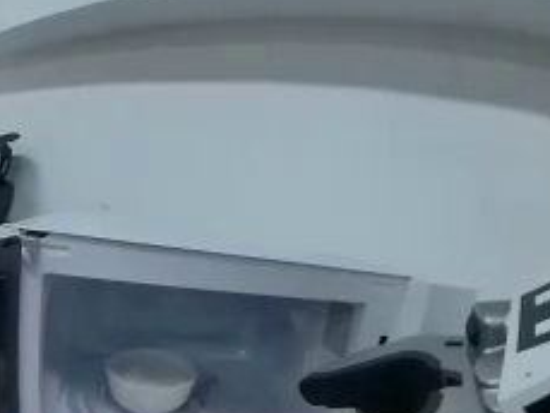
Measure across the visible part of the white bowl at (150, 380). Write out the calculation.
Physical size: about 9.3 cm
Opposite edges: (109, 382), (195, 382)
Apparent size = 195 - 109 = 86 px
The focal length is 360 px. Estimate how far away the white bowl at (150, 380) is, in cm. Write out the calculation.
Distance from the camera = focal length * physical size / apparent size = 360 * 9.3 / 86 = 38.9 cm
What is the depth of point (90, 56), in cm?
98.0
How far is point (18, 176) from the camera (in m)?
1.103
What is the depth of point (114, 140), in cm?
93.4
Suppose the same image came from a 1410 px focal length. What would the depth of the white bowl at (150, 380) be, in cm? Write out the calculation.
Distance from the camera = focal length * physical size / apparent size = 1410 * 9.3 / 86 = 152.5 cm
